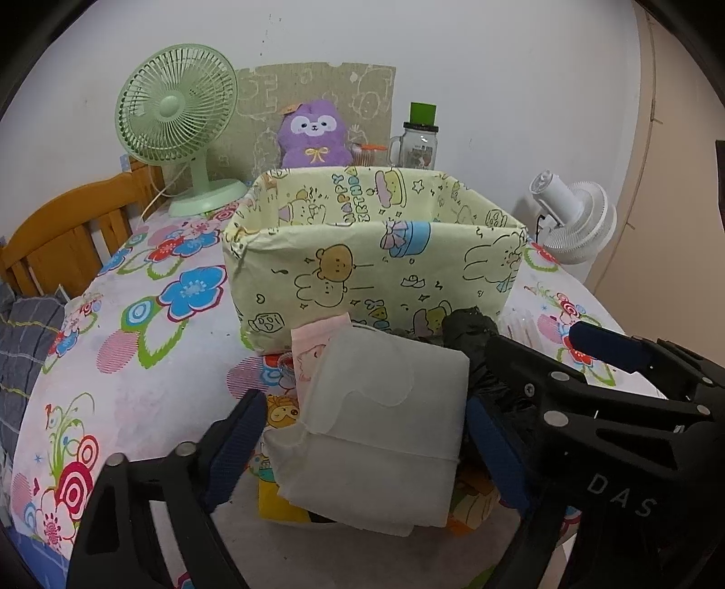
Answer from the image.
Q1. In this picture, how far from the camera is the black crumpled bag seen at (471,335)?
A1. approximately 15.3 centimeters

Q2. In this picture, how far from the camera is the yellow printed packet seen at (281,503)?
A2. approximately 10.3 centimeters

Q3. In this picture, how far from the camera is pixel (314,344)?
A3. approximately 16.2 centimeters

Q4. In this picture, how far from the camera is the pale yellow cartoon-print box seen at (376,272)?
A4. approximately 15.6 centimeters

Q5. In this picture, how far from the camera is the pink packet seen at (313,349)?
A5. approximately 15.8 centimeters

